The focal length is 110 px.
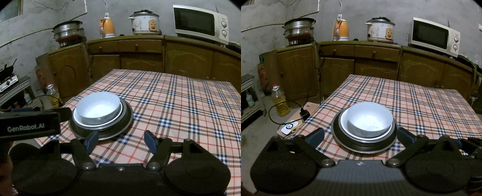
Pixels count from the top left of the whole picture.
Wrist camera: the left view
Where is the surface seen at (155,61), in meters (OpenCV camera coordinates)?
(0.271, -0.343, 0.790)

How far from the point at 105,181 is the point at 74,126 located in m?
0.303

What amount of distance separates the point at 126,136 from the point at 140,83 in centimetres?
34.5

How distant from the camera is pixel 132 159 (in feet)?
0.799

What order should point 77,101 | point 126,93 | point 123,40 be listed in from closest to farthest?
point 77,101, point 126,93, point 123,40

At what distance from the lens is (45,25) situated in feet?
4.340

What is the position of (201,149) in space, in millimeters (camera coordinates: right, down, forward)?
(60, 32, 62)

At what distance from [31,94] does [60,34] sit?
2.683 ft

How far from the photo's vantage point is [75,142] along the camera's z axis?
8.4cm

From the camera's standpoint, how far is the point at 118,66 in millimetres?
974

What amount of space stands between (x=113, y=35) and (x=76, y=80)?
25.02 inches

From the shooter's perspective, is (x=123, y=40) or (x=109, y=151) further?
(x=123, y=40)

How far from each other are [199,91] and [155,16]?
77.6 cm

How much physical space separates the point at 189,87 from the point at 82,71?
1042 millimetres

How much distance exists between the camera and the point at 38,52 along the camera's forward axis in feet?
4.674

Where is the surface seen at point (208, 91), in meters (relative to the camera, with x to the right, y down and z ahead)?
(0.460, -0.076, 0.451)

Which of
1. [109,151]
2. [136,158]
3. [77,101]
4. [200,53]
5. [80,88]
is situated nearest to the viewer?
[136,158]

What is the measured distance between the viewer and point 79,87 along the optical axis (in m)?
1.235

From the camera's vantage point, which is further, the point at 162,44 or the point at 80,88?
the point at 80,88

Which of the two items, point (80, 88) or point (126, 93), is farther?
point (80, 88)

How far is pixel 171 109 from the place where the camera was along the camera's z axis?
1.249 ft

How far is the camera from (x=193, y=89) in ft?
1.562

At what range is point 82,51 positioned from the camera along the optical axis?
1016 mm
